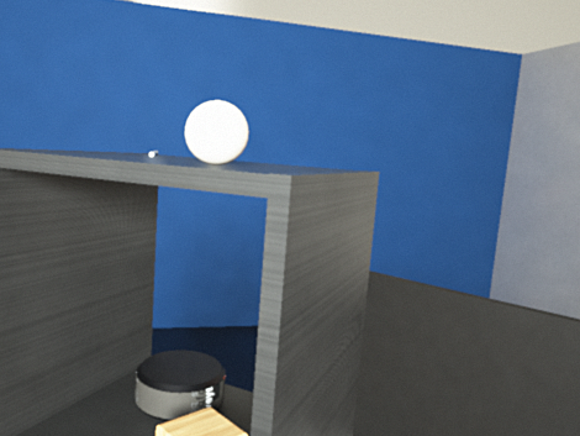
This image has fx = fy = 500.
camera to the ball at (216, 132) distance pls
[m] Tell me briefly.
Depth: 0.31 m.
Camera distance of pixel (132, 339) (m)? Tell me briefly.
It's about 0.52 m away.
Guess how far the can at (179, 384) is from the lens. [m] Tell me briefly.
Somewhere near 0.44 m.
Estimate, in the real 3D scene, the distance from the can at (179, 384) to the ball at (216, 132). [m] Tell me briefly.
Roughly 0.24 m in a straight line.
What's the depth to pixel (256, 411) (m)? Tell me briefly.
Pixel (256, 411) sits about 0.27 m away.
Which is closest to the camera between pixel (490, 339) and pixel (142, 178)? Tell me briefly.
Closer: pixel (142, 178)
